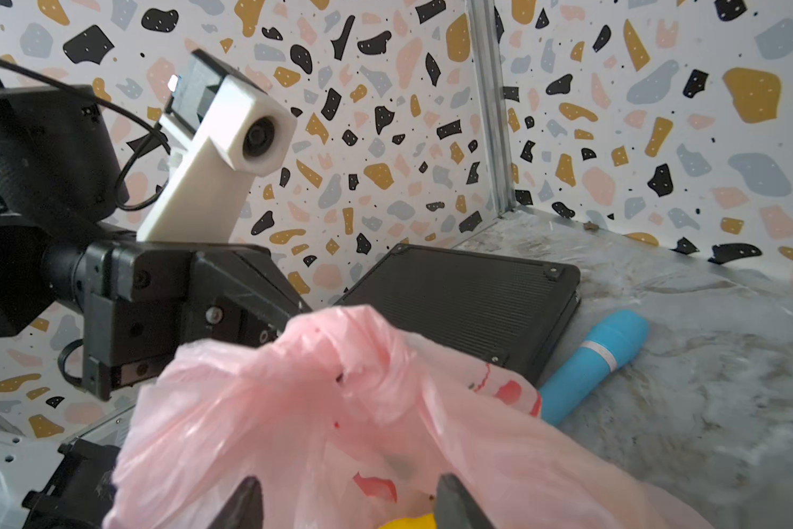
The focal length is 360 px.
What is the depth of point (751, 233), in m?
0.425
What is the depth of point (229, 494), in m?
0.103
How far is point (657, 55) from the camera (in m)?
0.432
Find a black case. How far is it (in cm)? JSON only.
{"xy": [494, 306], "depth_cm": 43.8}
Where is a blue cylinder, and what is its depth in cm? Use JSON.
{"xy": [615, 339], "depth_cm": 37.2}
